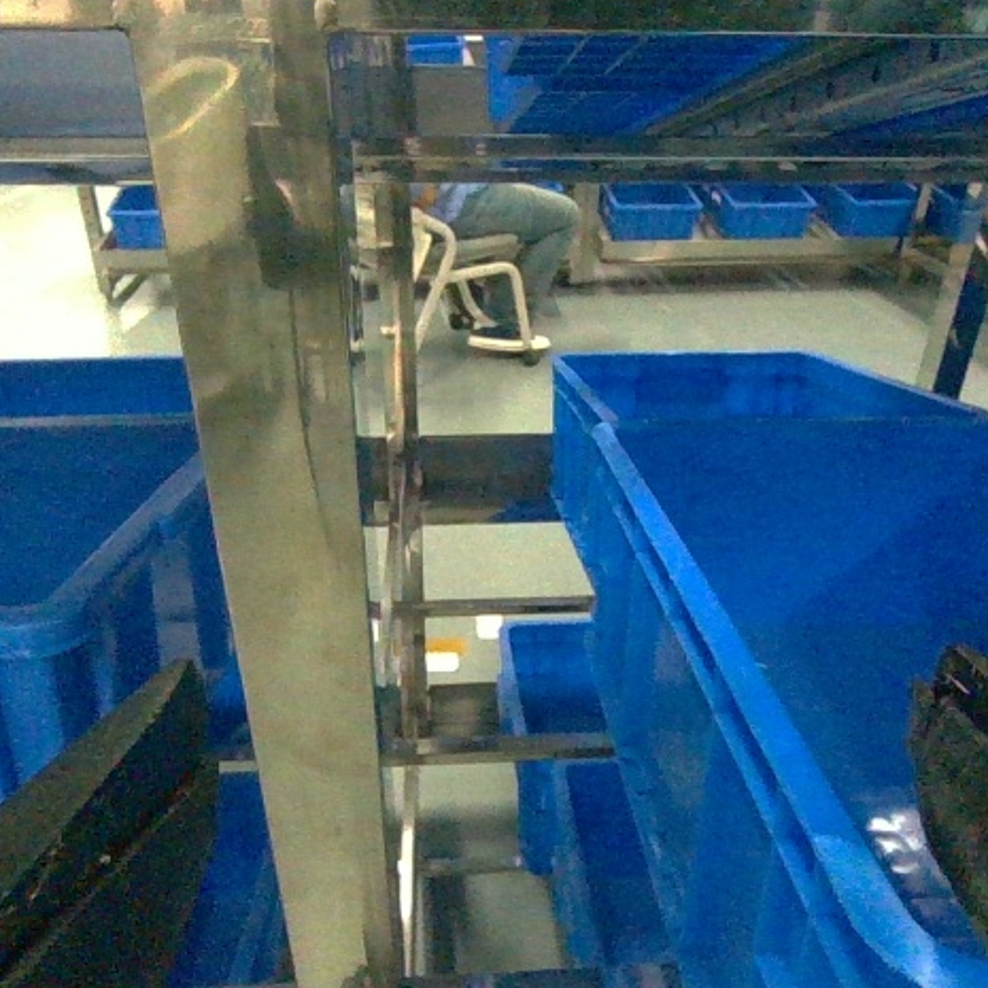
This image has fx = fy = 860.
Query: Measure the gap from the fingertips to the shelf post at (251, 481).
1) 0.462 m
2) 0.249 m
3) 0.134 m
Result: 3) 0.134 m
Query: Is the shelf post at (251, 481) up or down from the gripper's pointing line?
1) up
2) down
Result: 2) down
